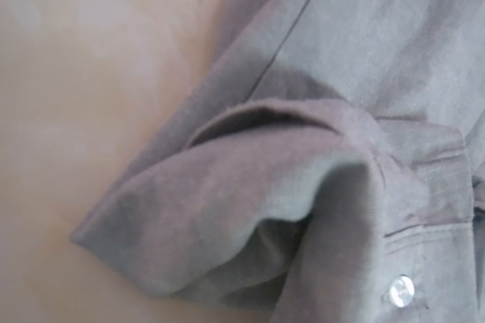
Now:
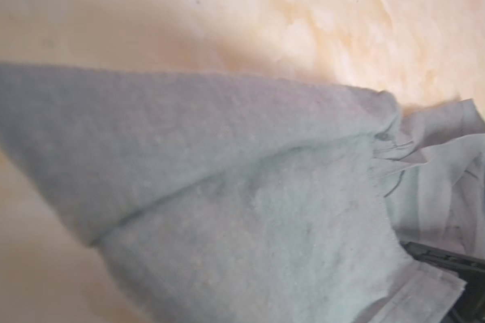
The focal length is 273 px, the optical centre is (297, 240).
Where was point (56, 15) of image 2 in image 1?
out of view
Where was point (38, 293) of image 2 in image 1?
out of view
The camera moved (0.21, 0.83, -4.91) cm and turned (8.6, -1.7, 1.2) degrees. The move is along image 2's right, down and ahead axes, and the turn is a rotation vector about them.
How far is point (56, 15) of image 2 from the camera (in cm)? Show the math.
Same point in image 1: out of view, so can't triangulate
Estimated depth ≈ 10.6 cm
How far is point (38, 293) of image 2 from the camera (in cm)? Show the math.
Same point in image 1: out of view, so can't triangulate
Estimated depth ≈ 10.4 cm
